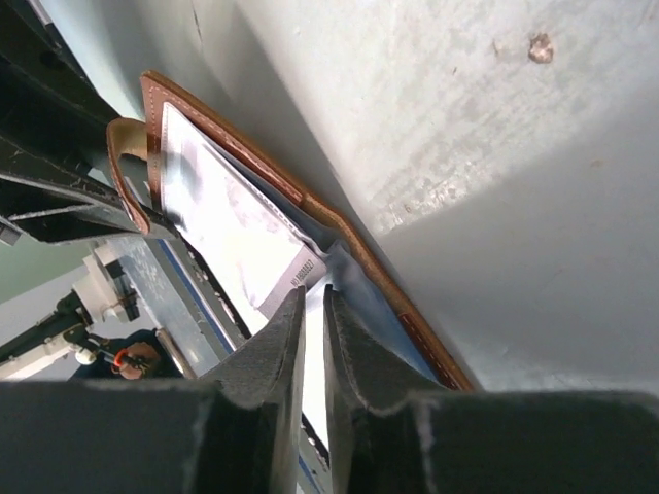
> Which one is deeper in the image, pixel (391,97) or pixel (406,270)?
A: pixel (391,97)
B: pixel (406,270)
B
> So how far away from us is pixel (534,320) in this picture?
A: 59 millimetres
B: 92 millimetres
B
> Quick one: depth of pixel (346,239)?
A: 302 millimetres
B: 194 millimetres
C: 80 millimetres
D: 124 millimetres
D
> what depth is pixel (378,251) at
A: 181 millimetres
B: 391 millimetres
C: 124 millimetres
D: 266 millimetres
C
